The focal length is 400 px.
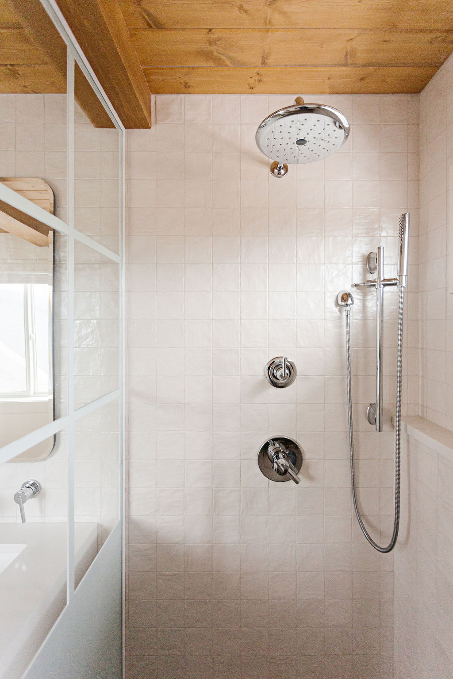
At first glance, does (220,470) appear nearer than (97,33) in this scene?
No

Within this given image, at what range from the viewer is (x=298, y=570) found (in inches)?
57.7

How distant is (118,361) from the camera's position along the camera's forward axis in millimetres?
1407

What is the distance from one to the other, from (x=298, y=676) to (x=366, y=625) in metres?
0.31

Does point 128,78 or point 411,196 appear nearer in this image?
point 128,78

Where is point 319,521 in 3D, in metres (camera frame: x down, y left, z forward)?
(0.68, -0.34, 1.46)

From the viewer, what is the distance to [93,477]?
1135 mm

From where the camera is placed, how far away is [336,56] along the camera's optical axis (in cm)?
124

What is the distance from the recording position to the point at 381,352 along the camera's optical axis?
1341 millimetres

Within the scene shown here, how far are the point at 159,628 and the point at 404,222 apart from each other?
1652 millimetres

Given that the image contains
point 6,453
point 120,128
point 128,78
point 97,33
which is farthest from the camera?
point 120,128

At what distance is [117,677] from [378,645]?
95 cm

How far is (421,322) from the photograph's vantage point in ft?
4.71

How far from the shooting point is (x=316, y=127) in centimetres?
99

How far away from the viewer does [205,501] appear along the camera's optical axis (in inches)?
57.4

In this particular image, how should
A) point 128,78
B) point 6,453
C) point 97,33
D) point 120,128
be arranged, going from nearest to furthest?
point 6,453 < point 97,33 < point 128,78 < point 120,128

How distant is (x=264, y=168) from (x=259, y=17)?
1.44 ft

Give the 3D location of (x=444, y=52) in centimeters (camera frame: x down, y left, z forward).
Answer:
(-89, -68, 123)

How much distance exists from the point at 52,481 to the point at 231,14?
50.9 inches

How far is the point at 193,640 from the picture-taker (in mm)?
1452

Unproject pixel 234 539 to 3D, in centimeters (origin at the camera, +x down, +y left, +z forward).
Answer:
(74, -3, 146)

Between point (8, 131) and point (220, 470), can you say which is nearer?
point (8, 131)

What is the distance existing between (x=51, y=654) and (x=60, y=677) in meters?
0.10
